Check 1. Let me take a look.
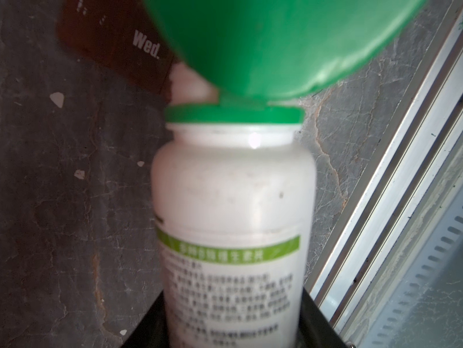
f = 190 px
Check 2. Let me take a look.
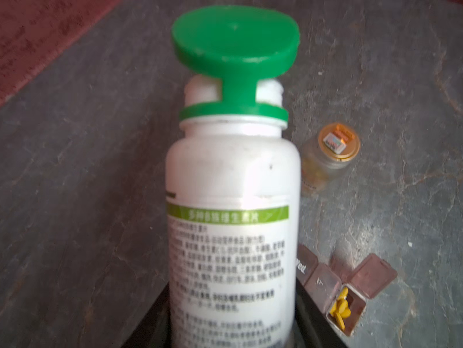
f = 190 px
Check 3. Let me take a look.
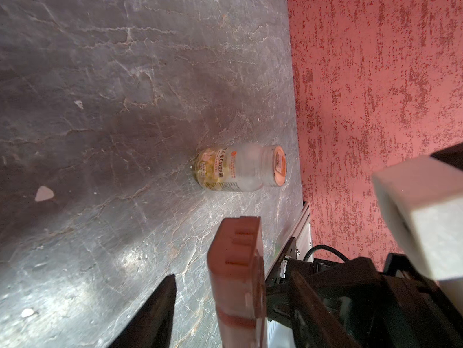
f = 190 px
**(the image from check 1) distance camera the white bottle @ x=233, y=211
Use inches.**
1.7

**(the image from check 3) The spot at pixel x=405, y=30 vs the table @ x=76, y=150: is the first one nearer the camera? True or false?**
false

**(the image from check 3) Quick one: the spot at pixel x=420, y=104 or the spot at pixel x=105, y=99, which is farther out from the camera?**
spot at pixel x=420, y=104

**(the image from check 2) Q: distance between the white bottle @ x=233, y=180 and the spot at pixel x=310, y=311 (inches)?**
2.1

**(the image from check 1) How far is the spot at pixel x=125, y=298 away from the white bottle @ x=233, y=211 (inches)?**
7.3

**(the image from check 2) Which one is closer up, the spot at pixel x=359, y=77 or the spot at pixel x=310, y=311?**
spot at pixel x=310, y=311

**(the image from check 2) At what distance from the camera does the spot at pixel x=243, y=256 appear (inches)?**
2.2

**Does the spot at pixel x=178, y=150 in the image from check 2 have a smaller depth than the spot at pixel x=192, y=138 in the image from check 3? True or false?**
true

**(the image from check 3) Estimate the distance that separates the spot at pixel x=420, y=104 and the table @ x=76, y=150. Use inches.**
27.8

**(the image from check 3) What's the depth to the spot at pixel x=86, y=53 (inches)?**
5.5

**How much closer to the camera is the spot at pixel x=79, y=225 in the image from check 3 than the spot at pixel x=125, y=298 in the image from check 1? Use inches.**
1.5

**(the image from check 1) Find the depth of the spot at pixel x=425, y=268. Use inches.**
7.9

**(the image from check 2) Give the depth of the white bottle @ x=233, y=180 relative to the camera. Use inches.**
2.1

